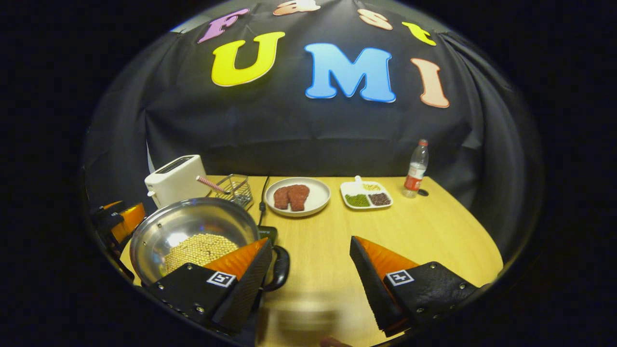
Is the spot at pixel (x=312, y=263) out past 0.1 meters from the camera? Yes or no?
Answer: yes
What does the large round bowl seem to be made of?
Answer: The bowl seems to be made of shiny metal, probably stainless steel.
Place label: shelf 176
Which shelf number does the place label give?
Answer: Shelf 176
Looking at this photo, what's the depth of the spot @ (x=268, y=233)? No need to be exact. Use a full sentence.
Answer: The range from the camera to the spot @ (x=268, y=233) is 0.28 meters.
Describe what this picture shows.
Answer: A wide-angle view over a gripper's orange and black fingers shows a wooden table with food and kitchen items, in front of a black backdrop with colourful letters.
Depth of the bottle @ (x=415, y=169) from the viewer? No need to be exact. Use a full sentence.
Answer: The camera is separated from the bottle @ (x=415, y=169) by 0.42 meters.
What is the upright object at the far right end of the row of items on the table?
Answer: A clear bottle with a red label
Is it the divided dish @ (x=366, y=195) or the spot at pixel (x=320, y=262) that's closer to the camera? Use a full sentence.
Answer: Of the divided dish @ (x=366, y=195) and the spot at pixel (x=320, y=262), the one in front from the camera's view is the spot at pixel (x=320, y=262).
